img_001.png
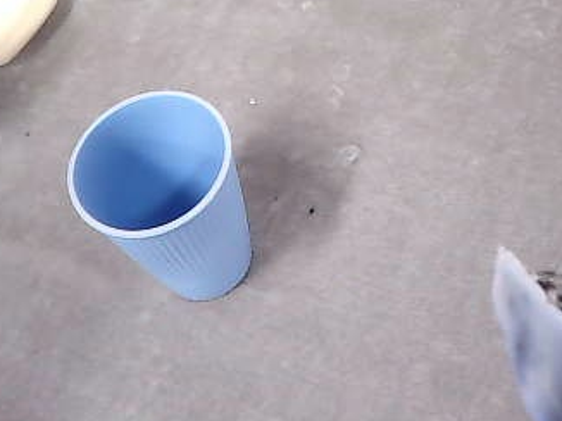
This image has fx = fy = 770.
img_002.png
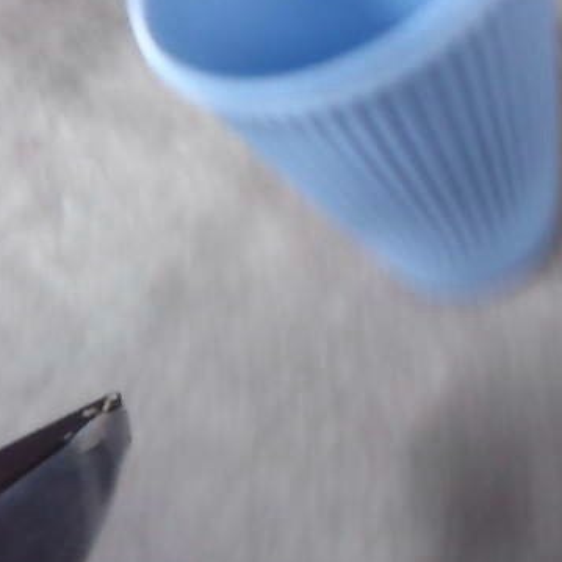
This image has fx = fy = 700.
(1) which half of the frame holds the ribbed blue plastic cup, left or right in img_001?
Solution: Left
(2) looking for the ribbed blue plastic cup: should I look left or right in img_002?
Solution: Right
